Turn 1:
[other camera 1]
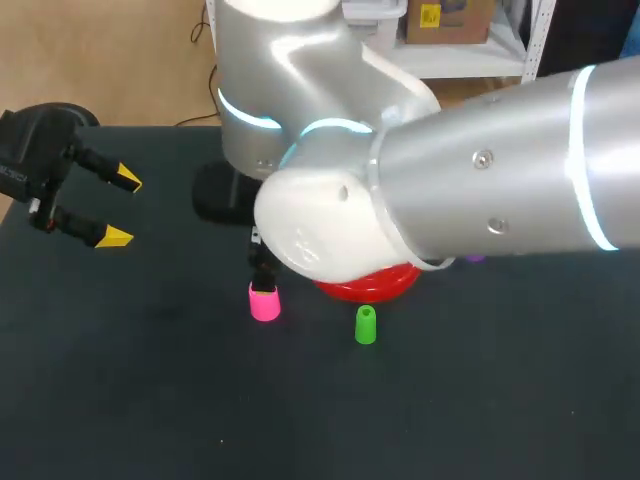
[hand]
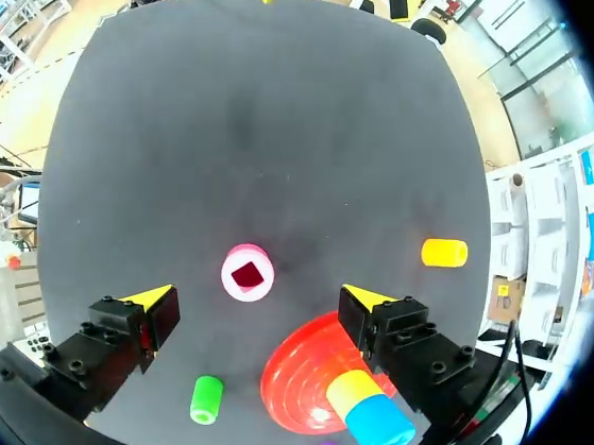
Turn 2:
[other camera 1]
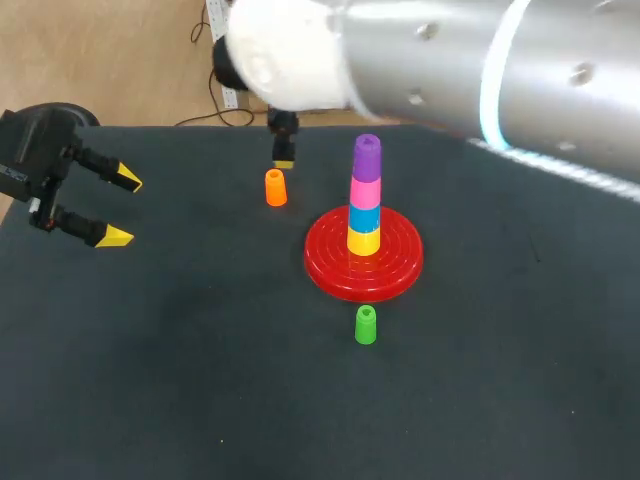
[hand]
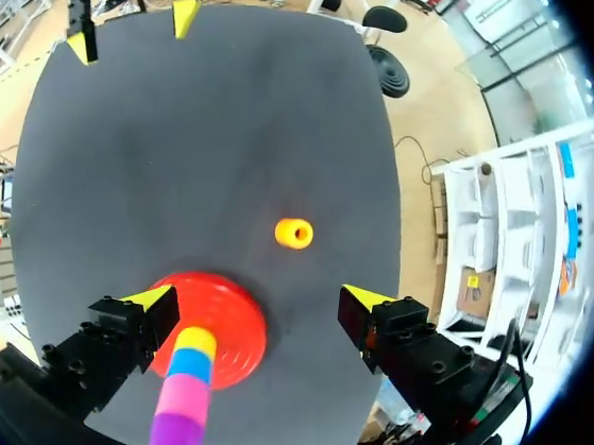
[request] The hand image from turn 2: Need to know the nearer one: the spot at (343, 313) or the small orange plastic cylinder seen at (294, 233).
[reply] the spot at (343, 313)
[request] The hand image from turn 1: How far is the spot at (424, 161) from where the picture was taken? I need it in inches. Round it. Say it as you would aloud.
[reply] nine inches
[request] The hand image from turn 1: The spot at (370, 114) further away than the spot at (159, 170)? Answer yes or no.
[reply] yes
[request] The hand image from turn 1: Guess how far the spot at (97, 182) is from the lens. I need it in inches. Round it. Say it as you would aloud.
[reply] six inches
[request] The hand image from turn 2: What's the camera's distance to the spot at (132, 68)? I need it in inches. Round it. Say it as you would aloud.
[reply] eight inches
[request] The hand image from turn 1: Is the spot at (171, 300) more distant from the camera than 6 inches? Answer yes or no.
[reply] no
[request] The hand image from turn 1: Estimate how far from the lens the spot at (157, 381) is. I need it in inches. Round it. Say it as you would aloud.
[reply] six inches
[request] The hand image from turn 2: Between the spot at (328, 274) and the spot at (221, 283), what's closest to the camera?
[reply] the spot at (221, 283)
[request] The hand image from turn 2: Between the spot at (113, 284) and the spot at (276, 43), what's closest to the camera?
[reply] the spot at (113, 284)
